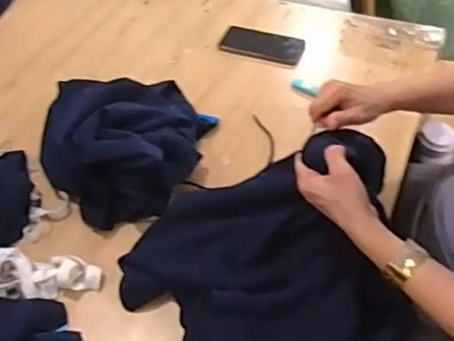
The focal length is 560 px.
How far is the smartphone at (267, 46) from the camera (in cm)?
115.0
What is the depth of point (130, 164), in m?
0.86
